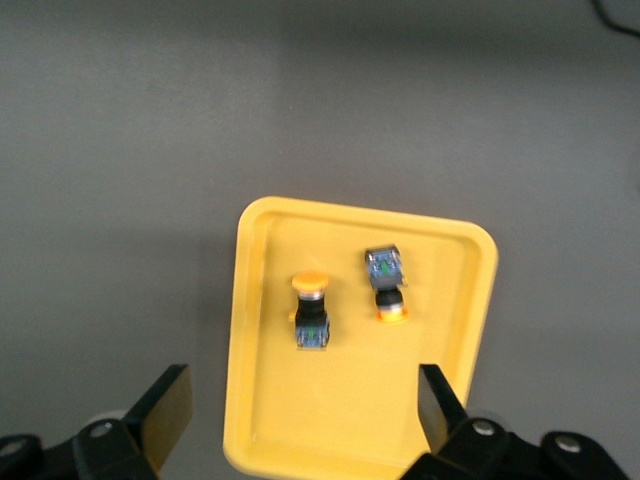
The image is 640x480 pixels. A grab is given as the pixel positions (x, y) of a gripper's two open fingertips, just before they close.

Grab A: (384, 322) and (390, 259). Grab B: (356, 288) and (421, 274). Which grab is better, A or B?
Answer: B

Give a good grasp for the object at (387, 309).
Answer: [[363, 286], [413, 274]]

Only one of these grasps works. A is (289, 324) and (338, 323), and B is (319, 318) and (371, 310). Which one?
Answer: A

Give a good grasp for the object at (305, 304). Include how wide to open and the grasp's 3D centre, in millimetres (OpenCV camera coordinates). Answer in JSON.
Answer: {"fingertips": [[289, 307], [336, 307]], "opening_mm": 54, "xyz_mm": [-11, 75, 440]}

